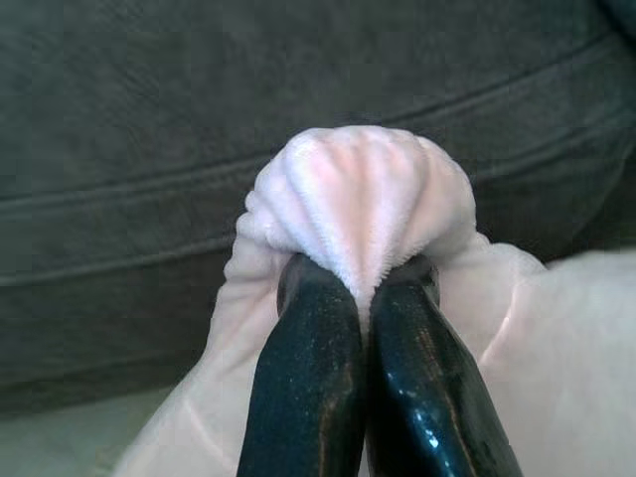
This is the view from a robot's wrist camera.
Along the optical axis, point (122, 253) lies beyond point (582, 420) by 3.3 inches.
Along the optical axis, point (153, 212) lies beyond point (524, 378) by 2.7 inches.
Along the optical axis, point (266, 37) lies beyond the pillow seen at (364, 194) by 3.3 inches.
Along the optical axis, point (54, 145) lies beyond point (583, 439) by 2.5 inches.
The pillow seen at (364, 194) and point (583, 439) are 3.3 inches apart.
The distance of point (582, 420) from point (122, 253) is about 7.2 inches.
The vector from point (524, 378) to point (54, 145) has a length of 7.4 inches.
